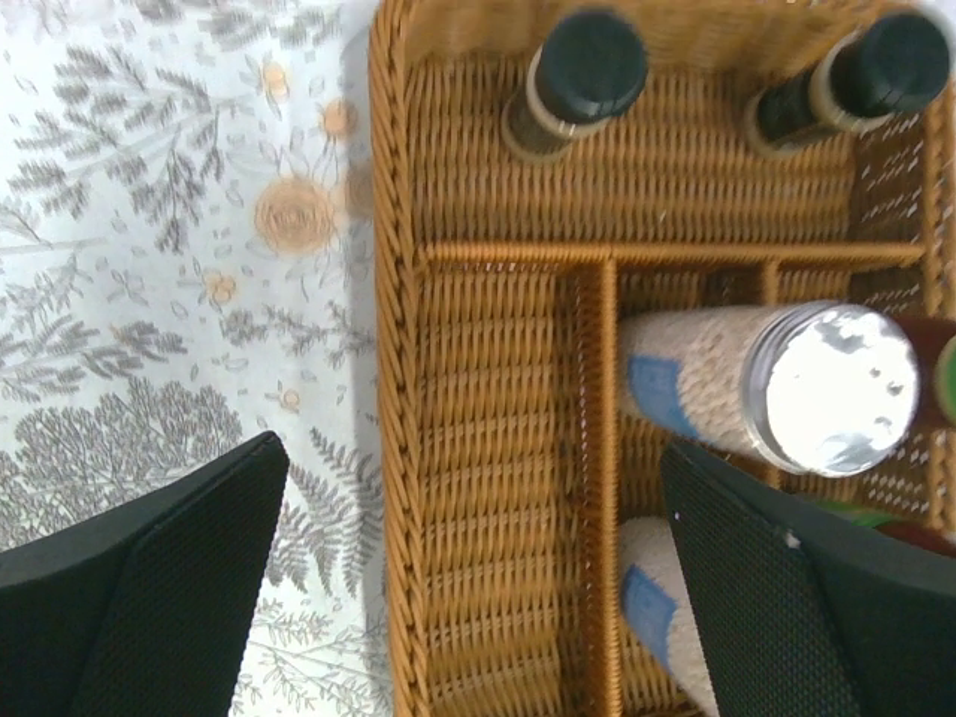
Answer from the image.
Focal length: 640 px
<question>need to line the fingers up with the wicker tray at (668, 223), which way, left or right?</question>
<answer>Right</answer>
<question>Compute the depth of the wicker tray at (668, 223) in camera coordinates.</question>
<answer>About 35.5 cm</answer>
